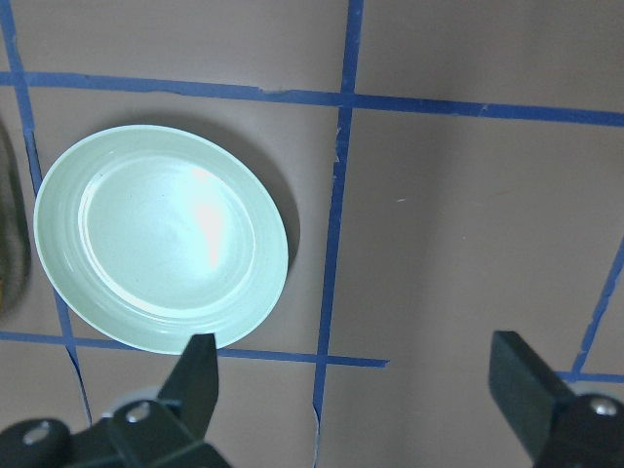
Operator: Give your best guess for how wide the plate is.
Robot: 19.6cm
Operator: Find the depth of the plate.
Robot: 37.1cm
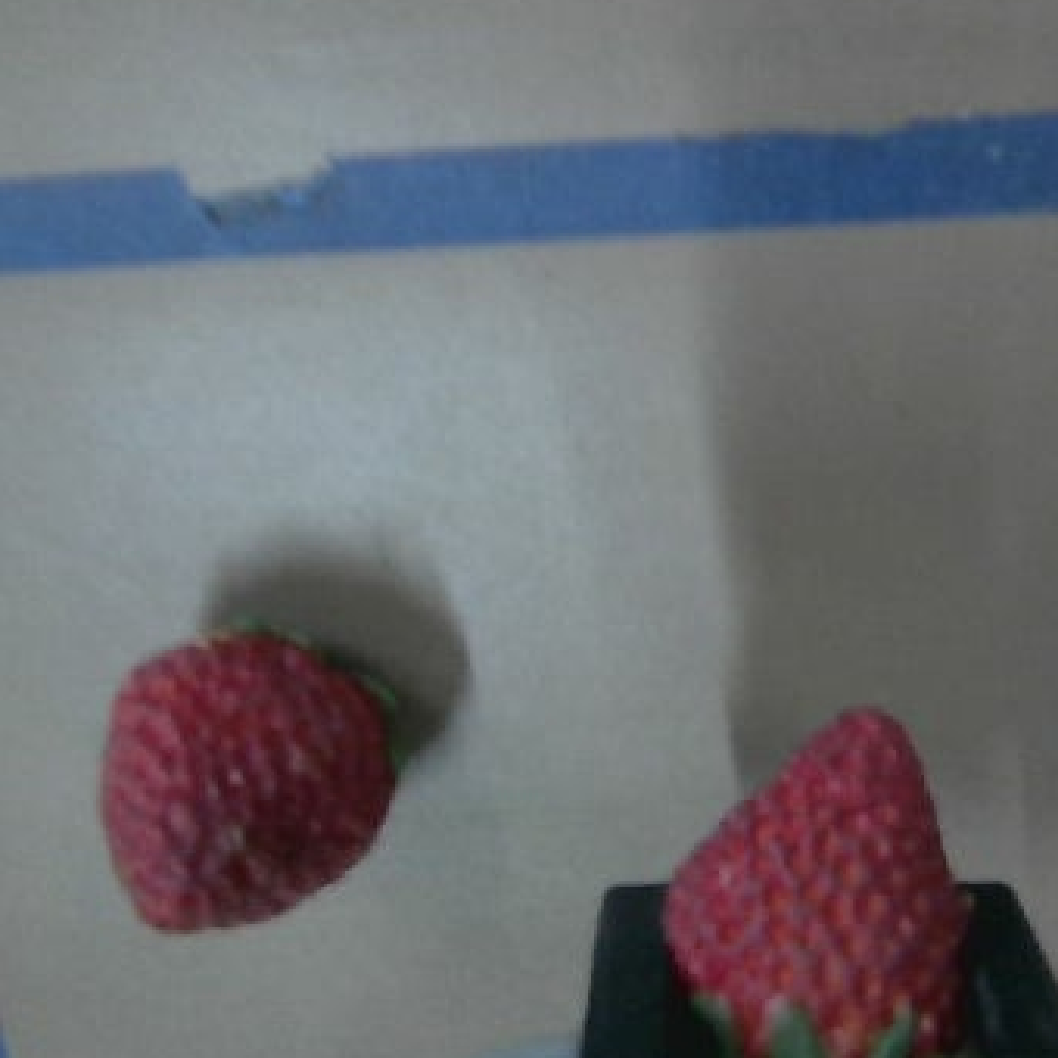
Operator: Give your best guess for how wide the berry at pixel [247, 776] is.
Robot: 2.9cm
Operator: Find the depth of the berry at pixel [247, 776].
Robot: 14.7cm
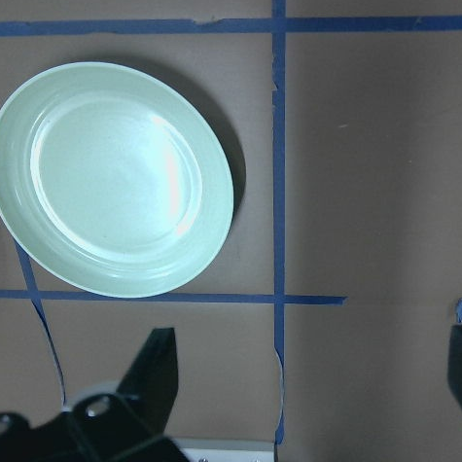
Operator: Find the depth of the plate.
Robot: 37.9cm
